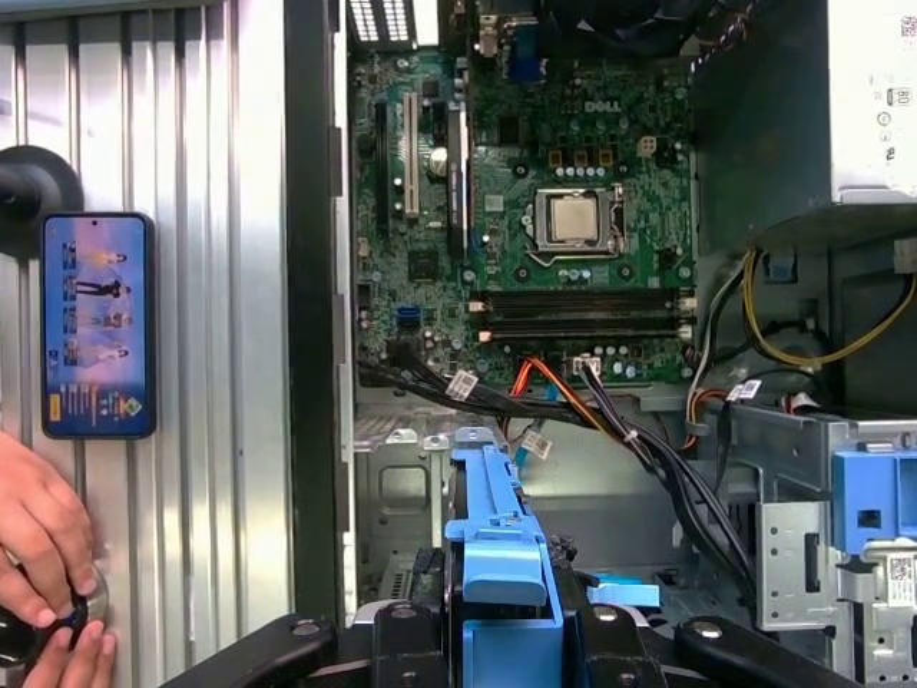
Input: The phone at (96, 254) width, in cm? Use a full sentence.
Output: Width-wise, the phone at (96, 254) comes in at 8.1 centimetres.
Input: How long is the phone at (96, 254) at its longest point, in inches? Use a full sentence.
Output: The longest measurement of the phone at (96, 254) is around 6.4 inches.
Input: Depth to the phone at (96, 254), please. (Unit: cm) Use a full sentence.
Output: The phone at (96, 254) is at a depth of 40.9 centimetres.
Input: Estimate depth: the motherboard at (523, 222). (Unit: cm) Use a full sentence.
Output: In this image, the depth of the motherboard at (523, 222) is roughly 40.7 centimetres.
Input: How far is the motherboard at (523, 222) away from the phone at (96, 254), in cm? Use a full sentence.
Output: Measured in 3D, the distance from the motherboard at (523, 222) to the phone at (96, 254) is 31.1 centimetres.
